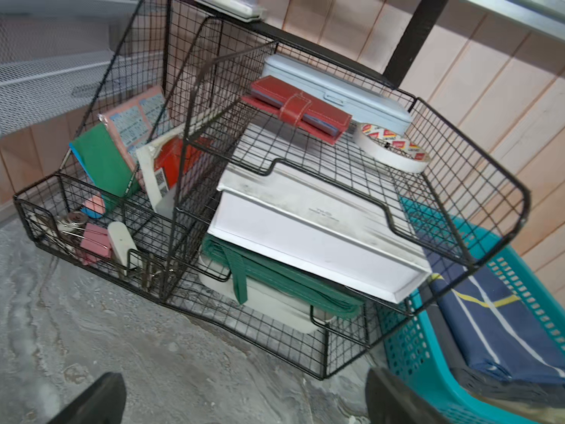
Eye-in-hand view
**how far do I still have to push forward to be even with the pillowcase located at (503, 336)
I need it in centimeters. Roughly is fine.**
15 centimeters

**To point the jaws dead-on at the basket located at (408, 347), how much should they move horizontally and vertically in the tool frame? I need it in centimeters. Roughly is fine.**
19 centimeters right / 16 centimeters down

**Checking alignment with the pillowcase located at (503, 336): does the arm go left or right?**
Right

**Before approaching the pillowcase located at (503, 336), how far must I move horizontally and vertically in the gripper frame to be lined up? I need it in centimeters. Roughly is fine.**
30 centimeters right / 15 centimeters down

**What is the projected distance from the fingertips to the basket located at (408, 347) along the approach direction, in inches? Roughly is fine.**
6 inches

